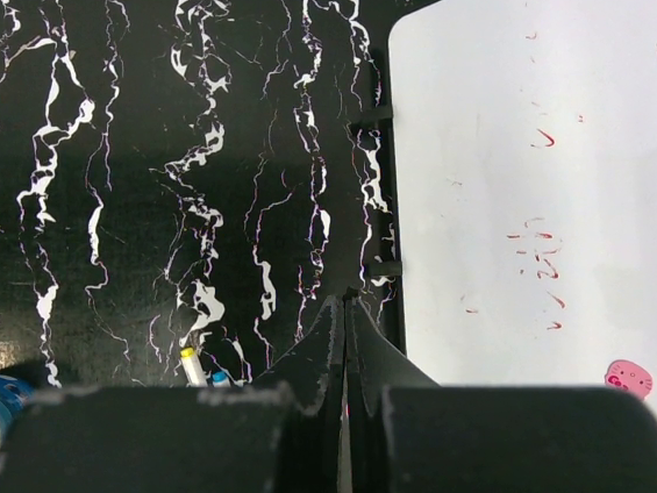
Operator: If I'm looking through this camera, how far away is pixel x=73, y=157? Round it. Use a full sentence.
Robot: The camera sees pixel x=73, y=157 at a depth of 39 centimetres.
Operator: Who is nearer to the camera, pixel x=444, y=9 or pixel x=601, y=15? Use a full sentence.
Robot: Looking at pixel x=444, y=9 and pixel x=601, y=15, the camera sits closer to pixel x=601, y=15.
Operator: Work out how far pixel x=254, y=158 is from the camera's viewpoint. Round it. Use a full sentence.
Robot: The range from the camera to pixel x=254, y=158 is 42 centimetres.
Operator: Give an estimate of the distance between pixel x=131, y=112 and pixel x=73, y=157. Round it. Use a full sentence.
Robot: The segment joining pixel x=131, y=112 and pixel x=73, y=157 has a length of 6 centimetres.
